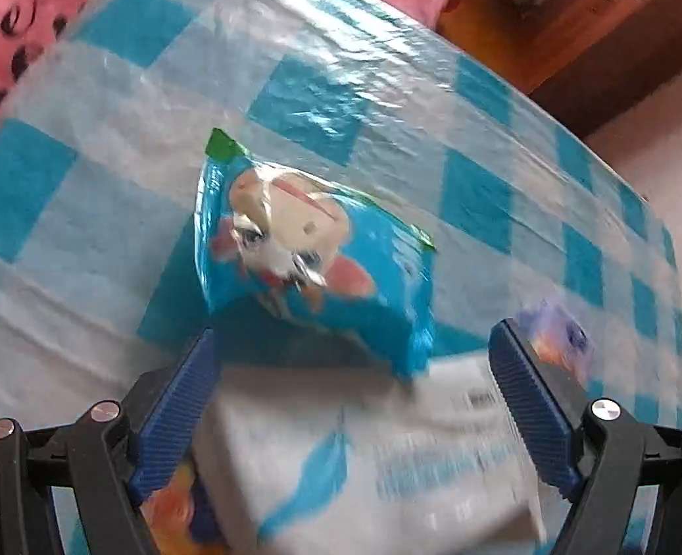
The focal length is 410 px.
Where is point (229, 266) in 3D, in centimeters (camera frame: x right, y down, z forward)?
(-3.5, -0.3, 12.5)

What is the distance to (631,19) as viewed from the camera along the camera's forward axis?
2.844 ft

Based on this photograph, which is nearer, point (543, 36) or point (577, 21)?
point (577, 21)

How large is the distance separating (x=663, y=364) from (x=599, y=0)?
156.3cm

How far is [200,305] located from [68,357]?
56 millimetres

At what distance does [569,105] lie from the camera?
1.267 m

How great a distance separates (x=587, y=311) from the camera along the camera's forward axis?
253mm

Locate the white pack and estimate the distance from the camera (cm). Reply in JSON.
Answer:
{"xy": [379, 462], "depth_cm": 13.1}

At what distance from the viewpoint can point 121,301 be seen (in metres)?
0.134

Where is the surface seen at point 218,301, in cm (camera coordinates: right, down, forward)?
(-4.1, 0.8, 13.0)

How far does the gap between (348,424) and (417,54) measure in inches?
9.60

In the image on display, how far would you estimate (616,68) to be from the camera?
1.048m

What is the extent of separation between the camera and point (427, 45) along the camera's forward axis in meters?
0.262

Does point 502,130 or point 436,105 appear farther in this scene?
point 502,130

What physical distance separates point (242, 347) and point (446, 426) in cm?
8.5

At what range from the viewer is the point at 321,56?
0.210m

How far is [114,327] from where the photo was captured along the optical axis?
130 mm

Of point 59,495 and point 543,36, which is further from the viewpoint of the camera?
point 543,36
